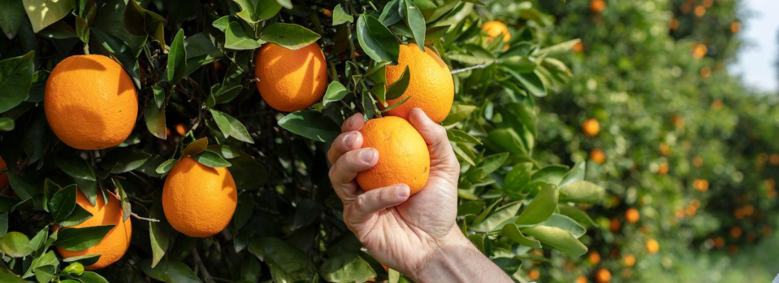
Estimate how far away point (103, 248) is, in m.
0.78
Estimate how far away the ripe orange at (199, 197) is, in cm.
77.9
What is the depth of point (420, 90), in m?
0.80
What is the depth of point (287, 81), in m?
0.78
